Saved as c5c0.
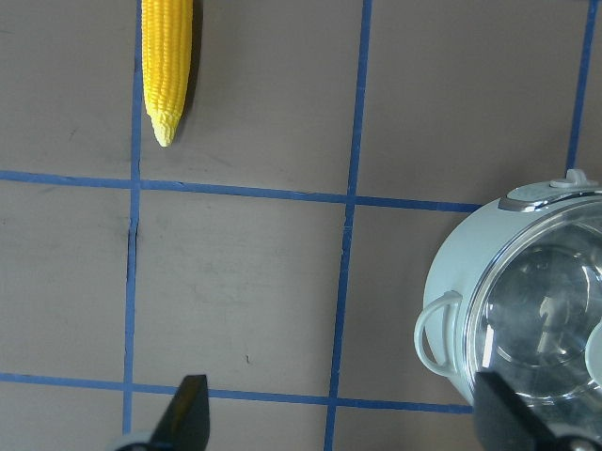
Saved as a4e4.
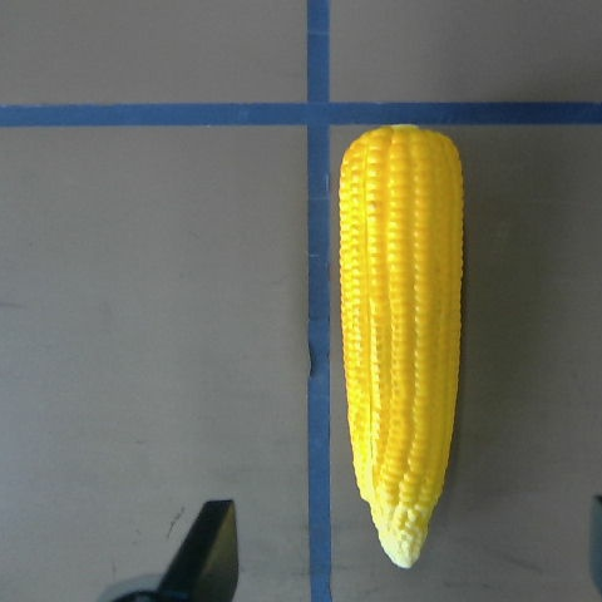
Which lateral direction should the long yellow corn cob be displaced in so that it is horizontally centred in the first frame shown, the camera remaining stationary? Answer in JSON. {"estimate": "right"}
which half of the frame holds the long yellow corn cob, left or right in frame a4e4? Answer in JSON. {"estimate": "right"}
